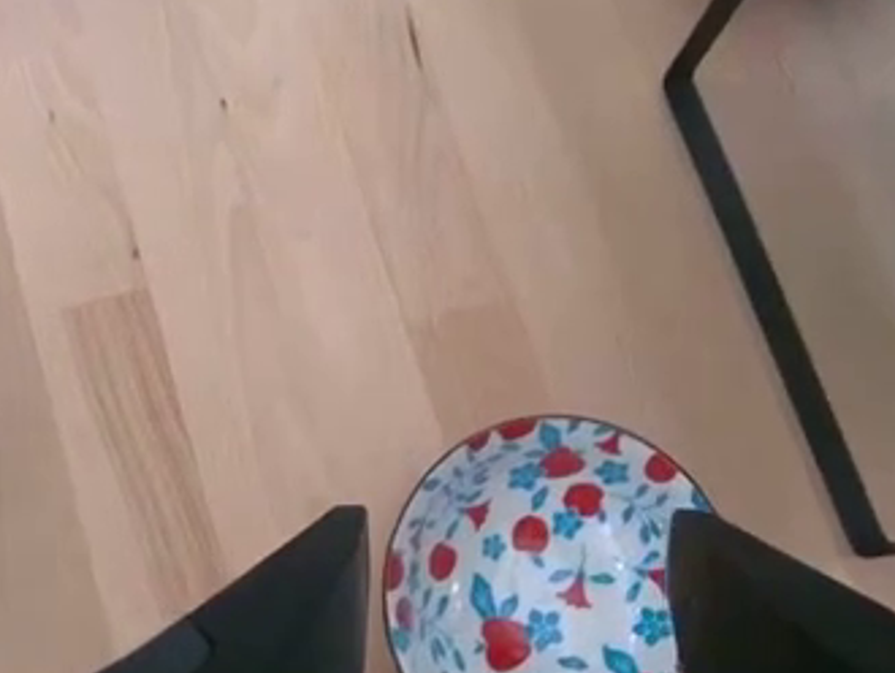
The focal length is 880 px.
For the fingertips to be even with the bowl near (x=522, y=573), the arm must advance 0.195 metres.
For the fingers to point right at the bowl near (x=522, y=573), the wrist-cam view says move down.
